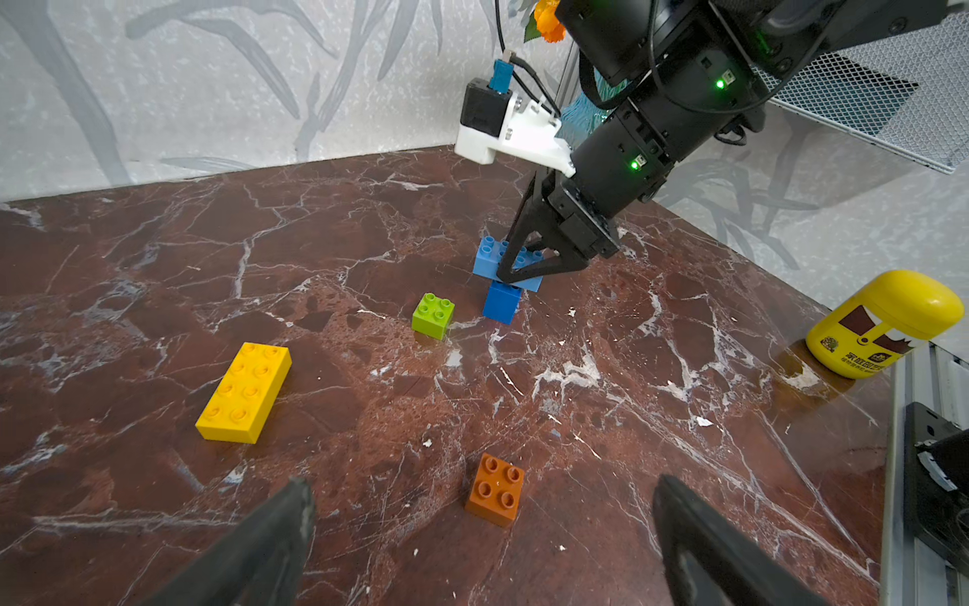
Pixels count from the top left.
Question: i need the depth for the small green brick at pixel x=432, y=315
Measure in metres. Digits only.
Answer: 0.321

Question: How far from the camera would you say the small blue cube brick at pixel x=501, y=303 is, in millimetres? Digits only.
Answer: 345

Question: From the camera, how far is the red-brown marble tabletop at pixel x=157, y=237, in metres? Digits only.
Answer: 0.336

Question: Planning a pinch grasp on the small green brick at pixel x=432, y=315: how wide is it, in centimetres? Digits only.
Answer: 3.3

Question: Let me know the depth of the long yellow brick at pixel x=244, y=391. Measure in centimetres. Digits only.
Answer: 23.5

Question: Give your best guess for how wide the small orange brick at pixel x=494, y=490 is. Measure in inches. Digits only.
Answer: 1.3

